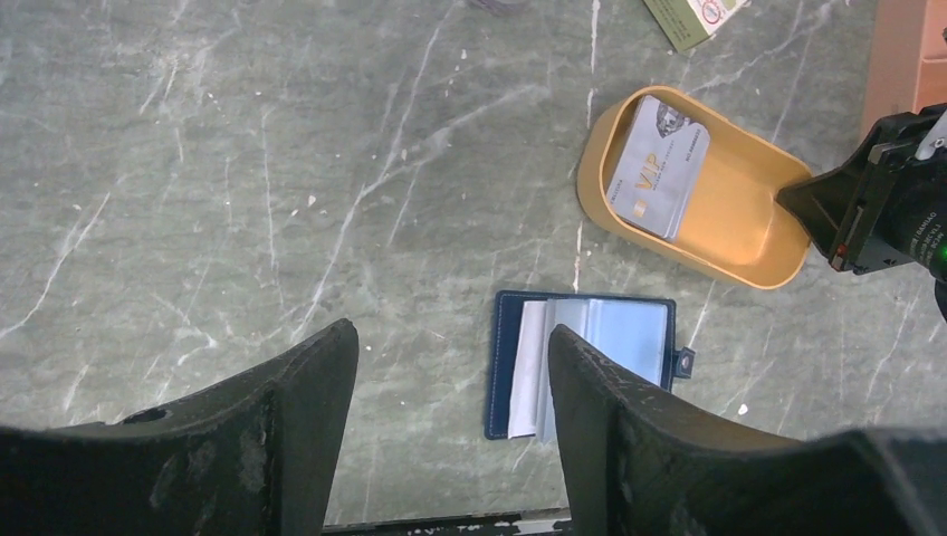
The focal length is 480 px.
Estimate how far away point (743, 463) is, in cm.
4.4
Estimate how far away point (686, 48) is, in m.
0.375
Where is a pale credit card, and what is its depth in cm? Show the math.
Pixel: (669, 140)
Edge pixels: (637, 226), (678, 111)
Apparent span = sqrt((678 - 637)^2 + (226 - 111)^2) = 122 px
Actual span: about 9.2 cm
Distance from the camera = focal length * actual span / apparent span = 480 * 9.2 / 122 = 36.2 cm
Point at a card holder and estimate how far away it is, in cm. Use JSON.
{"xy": [510, 298], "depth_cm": 33.1}
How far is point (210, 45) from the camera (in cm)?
28.6
